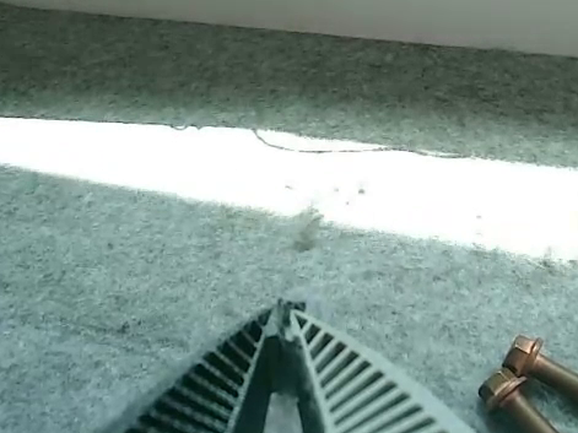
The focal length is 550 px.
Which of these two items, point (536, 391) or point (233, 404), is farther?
point (536, 391)

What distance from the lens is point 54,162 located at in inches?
13.26

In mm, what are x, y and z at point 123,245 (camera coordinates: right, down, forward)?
(-84, 15, 284)

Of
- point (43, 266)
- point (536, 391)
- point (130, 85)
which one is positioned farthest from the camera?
point (130, 85)

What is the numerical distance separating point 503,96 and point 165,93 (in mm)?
231

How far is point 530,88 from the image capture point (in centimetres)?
37.7

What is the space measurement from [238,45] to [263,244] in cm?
21.2

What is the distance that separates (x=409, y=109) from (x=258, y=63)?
0.397 ft

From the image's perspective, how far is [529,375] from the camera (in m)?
0.219

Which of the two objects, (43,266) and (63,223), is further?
(63,223)

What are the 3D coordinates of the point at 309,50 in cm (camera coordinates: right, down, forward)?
(1.6, -12.6, 42.5)

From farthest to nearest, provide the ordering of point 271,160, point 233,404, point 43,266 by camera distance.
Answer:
point 271,160 → point 43,266 → point 233,404

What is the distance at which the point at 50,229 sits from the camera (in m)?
0.295

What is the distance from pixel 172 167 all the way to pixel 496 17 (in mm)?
261

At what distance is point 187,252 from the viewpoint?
28.0 centimetres

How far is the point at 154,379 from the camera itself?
0.749ft

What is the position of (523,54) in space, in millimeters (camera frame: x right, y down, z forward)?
(175, -121, 411)

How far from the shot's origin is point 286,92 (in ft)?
1.258

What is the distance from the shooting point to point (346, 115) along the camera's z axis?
361 mm

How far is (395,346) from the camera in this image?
0.235 meters

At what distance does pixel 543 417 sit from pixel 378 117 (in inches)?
8.43

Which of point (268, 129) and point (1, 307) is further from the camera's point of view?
point (268, 129)

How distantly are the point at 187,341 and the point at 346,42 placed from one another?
284 millimetres
